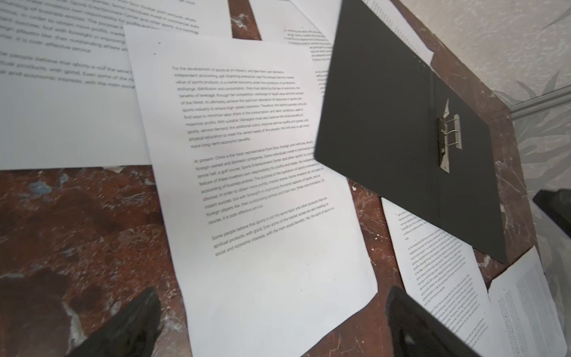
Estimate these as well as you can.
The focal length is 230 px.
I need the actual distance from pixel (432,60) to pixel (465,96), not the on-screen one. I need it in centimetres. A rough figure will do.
13 centimetres
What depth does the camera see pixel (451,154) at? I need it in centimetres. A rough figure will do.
45 centimetres
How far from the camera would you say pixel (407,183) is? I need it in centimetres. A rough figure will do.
36 centimetres
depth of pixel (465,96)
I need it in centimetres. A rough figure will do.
55 centimetres
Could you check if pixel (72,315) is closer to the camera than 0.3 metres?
Yes
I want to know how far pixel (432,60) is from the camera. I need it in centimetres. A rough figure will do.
50 centimetres
